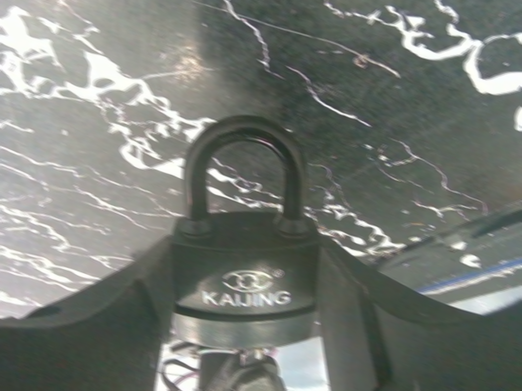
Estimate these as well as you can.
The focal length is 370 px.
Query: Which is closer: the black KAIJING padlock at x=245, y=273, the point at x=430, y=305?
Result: In this photo, of the black KAIJING padlock at x=245, y=273 and the point at x=430, y=305, the one closer to the camera is the point at x=430, y=305.
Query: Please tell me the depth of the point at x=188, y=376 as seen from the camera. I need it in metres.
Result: Measured from the camera, the point at x=188, y=376 is 0.619 meters away.
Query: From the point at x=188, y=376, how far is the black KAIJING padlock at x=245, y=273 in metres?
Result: The segment joining the point at x=188, y=376 and the black KAIJING padlock at x=245, y=273 has a length of 0.576 meters.
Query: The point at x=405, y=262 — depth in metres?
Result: From the lens, the point at x=405, y=262 is about 0.319 meters away.
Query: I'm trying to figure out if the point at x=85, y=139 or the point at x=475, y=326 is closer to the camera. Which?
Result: Out of the point at x=85, y=139 and the point at x=475, y=326, closest to the camera is the point at x=475, y=326.
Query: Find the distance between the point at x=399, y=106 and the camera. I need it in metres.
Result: The depth at the point at x=399, y=106 is 0.172 meters.
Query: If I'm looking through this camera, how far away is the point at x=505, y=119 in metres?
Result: The point at x=505, y=119 sits 0.177 meters from the camera.
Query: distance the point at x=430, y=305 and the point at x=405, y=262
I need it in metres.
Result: Measured in 3D, the distance from the point at x=430, y=305 to the point at x=405, y=262 is 0.260 meters.
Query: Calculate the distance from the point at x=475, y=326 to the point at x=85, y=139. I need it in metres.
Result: From the point at x=475, y=326 to the point at x=85, y=139 it is 0.191 meters.
